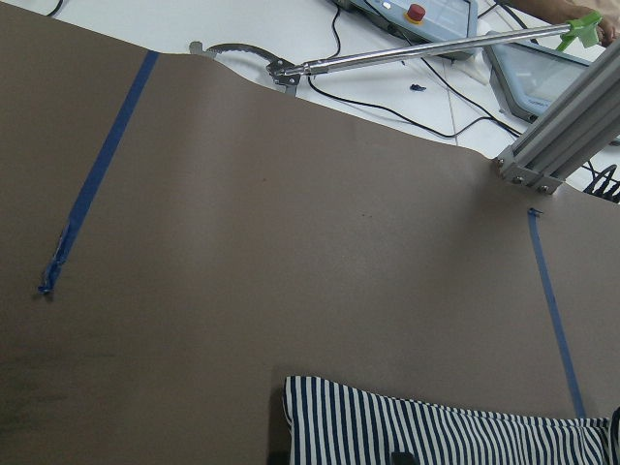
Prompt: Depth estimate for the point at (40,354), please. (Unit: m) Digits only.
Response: 0.254

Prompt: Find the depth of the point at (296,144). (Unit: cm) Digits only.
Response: 41.1

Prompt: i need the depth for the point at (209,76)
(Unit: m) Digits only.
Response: 0.422

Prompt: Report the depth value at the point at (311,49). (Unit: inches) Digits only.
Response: 27.0

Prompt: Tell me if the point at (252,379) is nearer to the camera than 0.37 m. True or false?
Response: true

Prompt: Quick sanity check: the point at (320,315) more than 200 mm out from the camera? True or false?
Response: true

